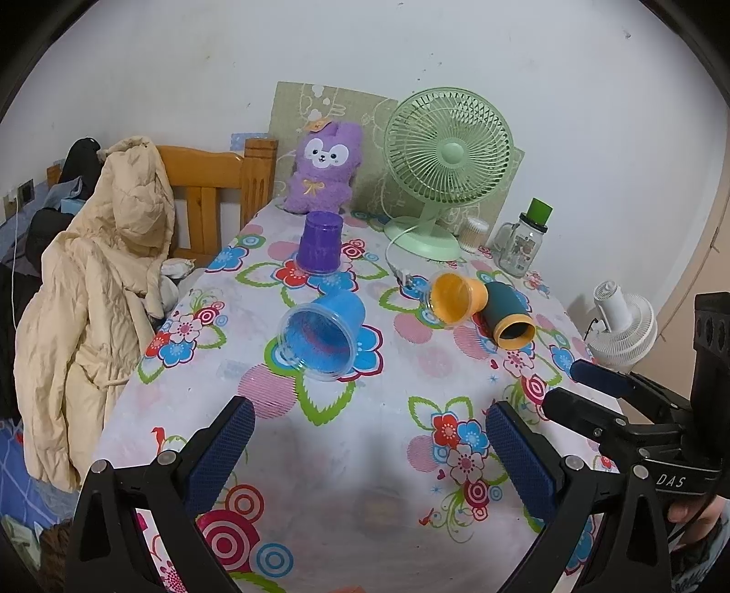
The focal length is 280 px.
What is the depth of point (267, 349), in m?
0.28
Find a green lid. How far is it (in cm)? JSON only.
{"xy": [539, 212], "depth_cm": 50.0}
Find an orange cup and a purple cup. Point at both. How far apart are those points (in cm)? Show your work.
Orange cup: at (456, 299), depth ≈ 37.7 cm
Purple cup: at (320, 242), depth ≈ 37.0 cm
Difference in the image plane ≈ 20.4 cm
Depth difference = 37.7 - 37.0 = 0.7 cm
Straight-line distance = sqrt(difference in the image plane^2 + depth difference^2) = sqrt(20.4^2 + 0.7^2) = 20.4 cm
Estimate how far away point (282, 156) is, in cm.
54.9
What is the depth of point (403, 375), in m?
0.30
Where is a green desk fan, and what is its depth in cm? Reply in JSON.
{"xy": [445, 160], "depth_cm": 37.5}
